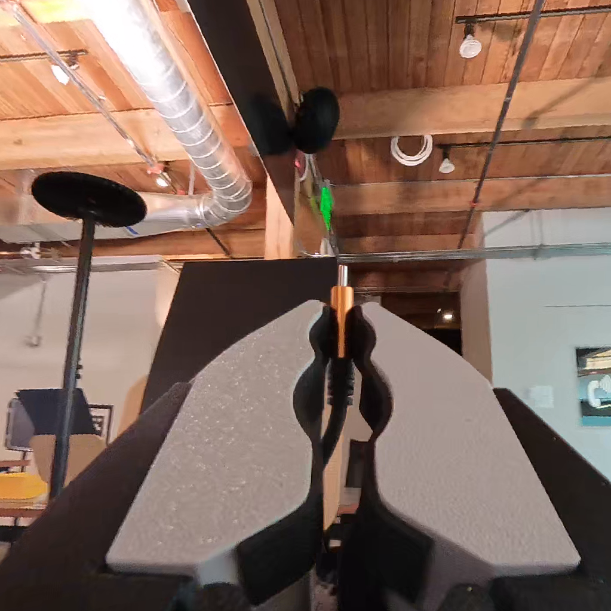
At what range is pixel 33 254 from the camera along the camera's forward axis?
4.612 metres

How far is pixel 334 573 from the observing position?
5.828 ft

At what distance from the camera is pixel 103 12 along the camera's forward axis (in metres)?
2.091

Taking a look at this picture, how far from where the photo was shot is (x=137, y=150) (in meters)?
3.439

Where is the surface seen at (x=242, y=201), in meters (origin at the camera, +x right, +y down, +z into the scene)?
(-0.433, -0.725, 3.572)

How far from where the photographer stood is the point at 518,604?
56mm

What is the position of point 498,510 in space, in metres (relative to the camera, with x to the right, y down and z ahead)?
(0.029, 0.031, 0.067)

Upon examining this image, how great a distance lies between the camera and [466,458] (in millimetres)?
76

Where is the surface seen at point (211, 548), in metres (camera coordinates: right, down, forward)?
(-0.013, 0.033, 0.064)

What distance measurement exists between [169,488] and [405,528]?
0.119 ft

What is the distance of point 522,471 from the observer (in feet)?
0.240

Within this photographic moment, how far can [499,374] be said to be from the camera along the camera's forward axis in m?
4.690

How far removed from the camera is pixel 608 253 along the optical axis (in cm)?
465.2
